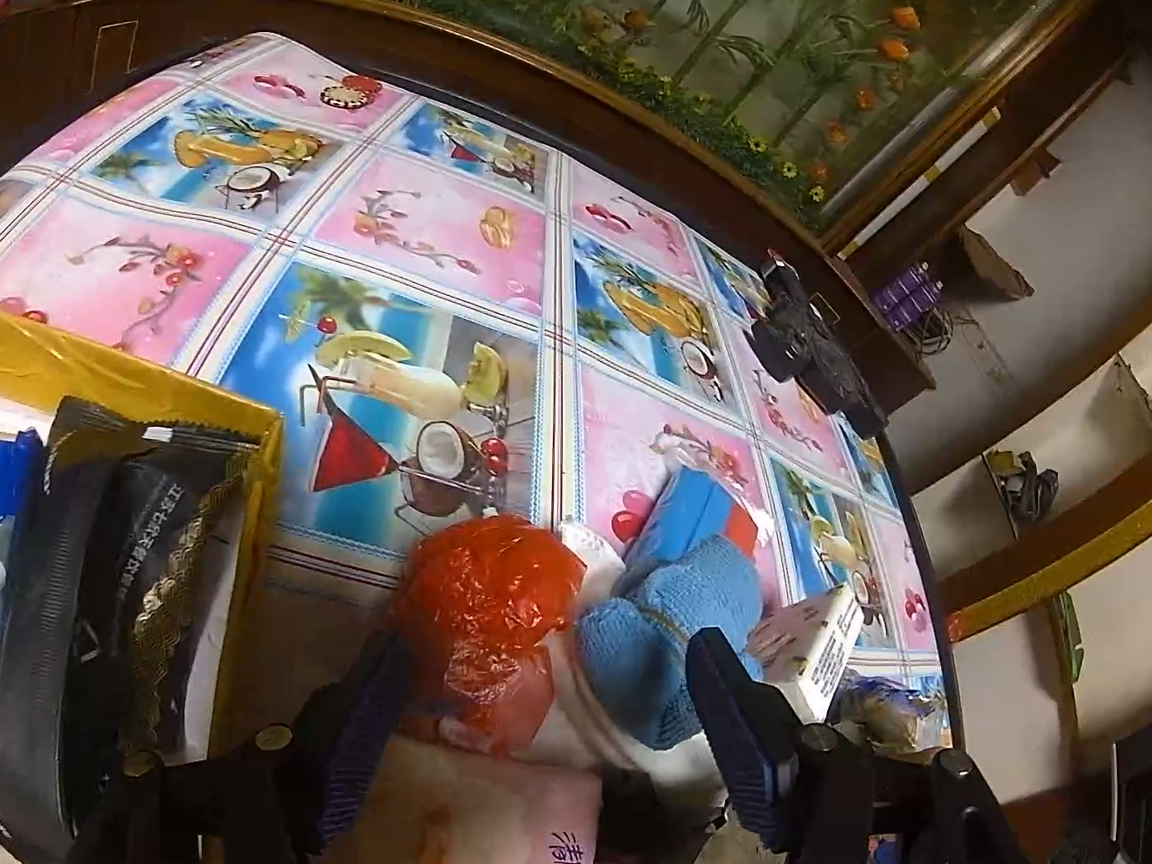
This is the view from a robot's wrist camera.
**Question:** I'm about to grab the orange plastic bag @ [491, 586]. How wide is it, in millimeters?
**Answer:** Approximately 39 millimeters

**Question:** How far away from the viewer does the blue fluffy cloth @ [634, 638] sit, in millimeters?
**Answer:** Approximately 136 millimeters

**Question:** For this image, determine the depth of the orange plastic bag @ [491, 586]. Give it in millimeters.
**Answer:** Approximately 133 millimeters

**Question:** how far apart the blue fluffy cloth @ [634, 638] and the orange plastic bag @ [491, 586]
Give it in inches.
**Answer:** Approximately 1.6 inches

